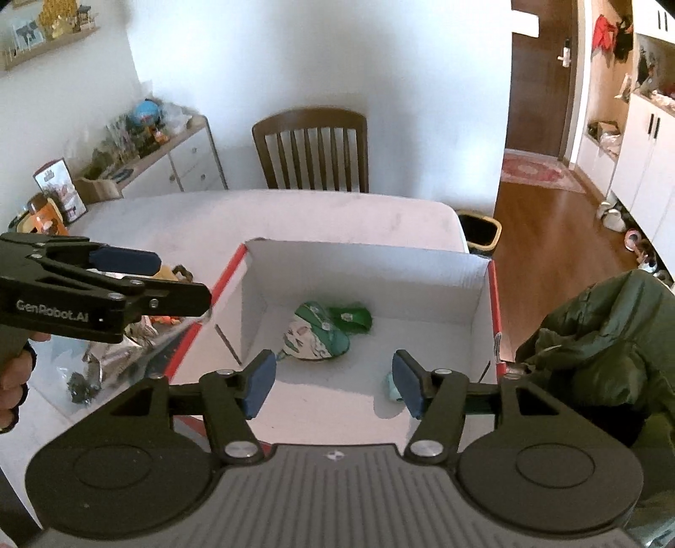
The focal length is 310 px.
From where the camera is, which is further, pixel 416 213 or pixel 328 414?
pixel 416 213

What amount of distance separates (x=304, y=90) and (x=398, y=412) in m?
1.135

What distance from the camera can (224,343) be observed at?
1.021 ft

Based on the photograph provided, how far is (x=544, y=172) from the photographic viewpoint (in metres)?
2.014

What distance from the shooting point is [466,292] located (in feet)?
1.049

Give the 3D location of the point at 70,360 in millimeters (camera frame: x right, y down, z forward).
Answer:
(-440, 128, 379)

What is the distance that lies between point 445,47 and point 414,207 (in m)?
0.744

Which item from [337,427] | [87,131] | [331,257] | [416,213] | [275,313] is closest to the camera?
[337,427]

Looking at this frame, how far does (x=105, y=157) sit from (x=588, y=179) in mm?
3071

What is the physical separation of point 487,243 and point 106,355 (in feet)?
4.152

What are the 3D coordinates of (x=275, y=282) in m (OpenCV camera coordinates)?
(-0.071, -0.001, 0.377)

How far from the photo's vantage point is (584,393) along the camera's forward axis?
42.1 centimetres

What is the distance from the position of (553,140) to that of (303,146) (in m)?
2.332

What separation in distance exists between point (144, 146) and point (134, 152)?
4.7 cm

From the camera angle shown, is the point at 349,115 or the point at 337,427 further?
the point at 349,115

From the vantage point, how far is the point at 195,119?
115.0 cm

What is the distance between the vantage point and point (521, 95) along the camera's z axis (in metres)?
1.868

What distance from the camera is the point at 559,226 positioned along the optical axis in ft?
5.182

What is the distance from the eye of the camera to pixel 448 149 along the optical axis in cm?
108.6

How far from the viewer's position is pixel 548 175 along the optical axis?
1.976m

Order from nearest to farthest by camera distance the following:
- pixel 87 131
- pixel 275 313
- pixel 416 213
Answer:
pixel 275 313 < pixel 416 213 < pixel 87 131

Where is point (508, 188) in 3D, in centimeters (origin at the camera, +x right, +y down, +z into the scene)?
(119.5, -65.6, 188.5)

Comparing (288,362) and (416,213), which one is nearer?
(288,362)
